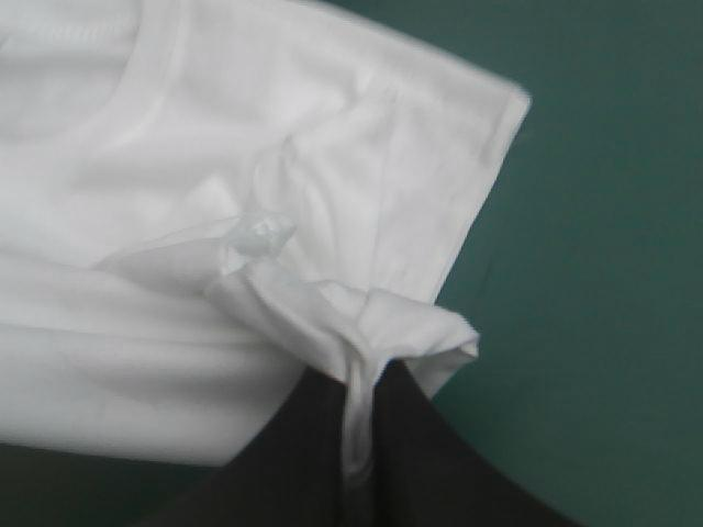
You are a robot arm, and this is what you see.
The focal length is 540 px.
So how far away from us is point (x=587, y=273) in this picture (inches)?
approx. 9.2 in
Length of the straight line joining point (x=232, y=477) and point (x=650, y=435) (inches)?
approx. 8.2 in
Which sits in front relative to the camera, point (x=202, y=35) or point (x=547, y=211)?
point (x=202, y=35)
Kindly provide the distance between point (x=547, y=211) and point (x=681, y=425). Measure in inches.
approx. 4.0 in
Which of these is closer to the viewer: point (x=300, y=148) or point (x=232, y=477)?
point (x=232, y=477)
Distance of point (x=681, y=425) from the lens (inches)?
approx. 8.7 in
please estimate depth for point (x=650, y=435)
Measure in inches.
approx. 8.7 in
